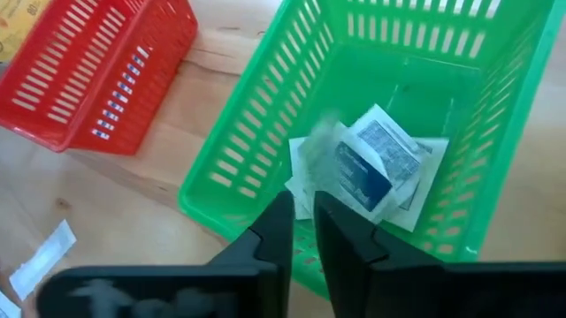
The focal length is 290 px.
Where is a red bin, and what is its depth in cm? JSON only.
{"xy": [89, 75], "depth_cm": 26.0}
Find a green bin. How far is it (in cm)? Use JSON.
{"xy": [440, 58], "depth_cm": 16.2}
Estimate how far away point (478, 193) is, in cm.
9.3
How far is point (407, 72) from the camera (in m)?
0.169
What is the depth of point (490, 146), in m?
0.101
